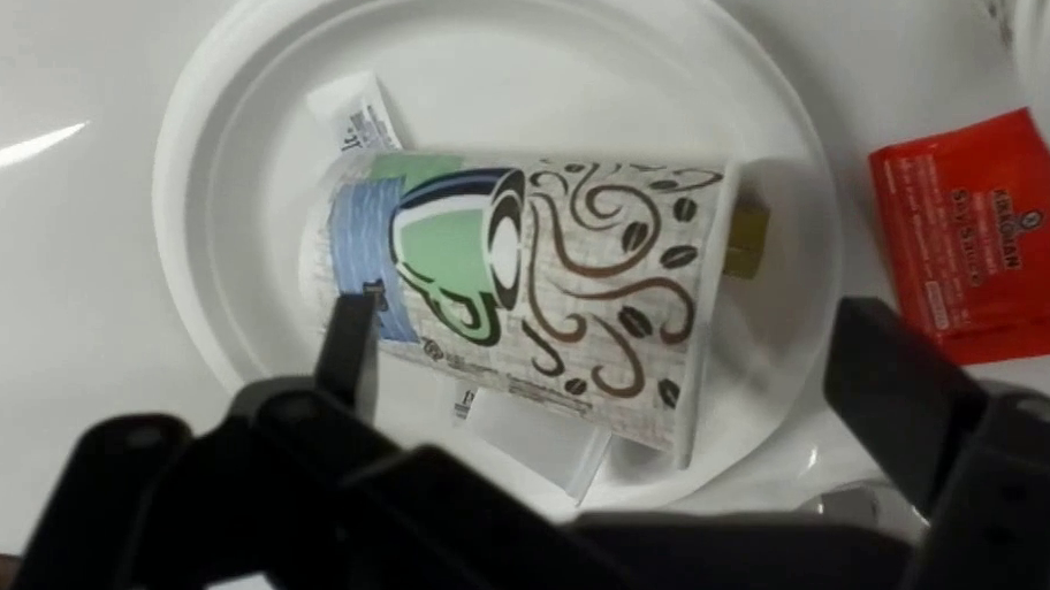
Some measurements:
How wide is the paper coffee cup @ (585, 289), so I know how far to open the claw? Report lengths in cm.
I'd estimate 6.4 cm.
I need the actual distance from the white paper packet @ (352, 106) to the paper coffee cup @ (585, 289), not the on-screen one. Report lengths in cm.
Approximately 11.0 cm.
